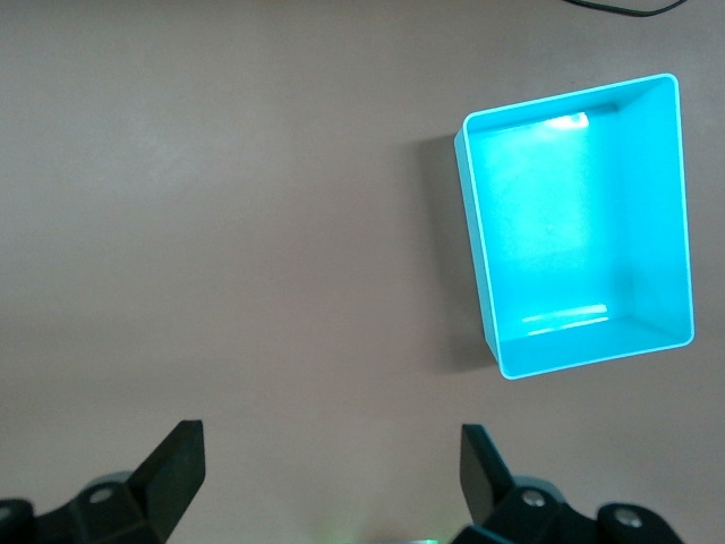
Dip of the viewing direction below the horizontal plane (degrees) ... 80°
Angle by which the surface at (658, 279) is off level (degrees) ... 85°
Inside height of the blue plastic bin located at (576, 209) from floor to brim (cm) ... 9.8 cm
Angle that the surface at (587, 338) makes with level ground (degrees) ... 87°
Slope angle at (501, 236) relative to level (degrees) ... 1°
